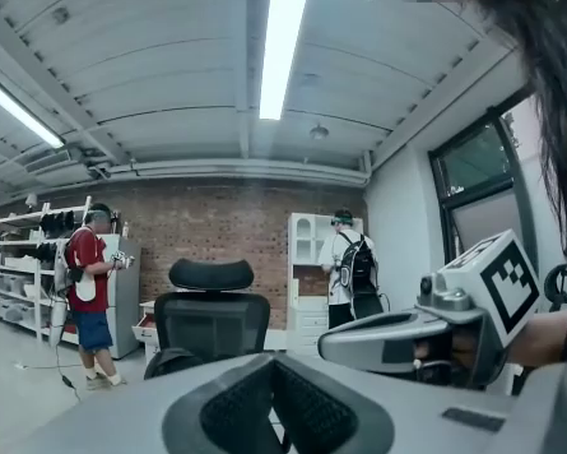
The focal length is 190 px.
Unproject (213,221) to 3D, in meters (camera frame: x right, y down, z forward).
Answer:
(-0.965, -0.096, 2.564)

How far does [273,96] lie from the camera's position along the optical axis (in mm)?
1470

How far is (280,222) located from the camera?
2.703 meters

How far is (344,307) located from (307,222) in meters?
1.177

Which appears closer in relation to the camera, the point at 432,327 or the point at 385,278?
the point at 432,327

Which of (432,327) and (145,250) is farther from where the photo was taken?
(145,250)

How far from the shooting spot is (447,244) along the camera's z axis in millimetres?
1733

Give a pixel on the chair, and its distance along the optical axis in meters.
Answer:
[212,313], 0.762 meters

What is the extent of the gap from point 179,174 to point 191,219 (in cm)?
67.3

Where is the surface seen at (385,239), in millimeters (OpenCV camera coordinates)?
(1371, 132, 2441)

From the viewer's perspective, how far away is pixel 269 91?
4.665ft

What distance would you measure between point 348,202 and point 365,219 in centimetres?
37.7

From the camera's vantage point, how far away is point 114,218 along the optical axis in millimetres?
2259

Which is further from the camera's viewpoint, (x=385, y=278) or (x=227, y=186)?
(x=227, y=186)

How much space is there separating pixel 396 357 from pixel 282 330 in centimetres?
257.0

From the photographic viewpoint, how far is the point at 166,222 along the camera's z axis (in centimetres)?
245.6

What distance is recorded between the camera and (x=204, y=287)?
736 mm

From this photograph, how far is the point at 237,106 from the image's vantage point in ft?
5.703
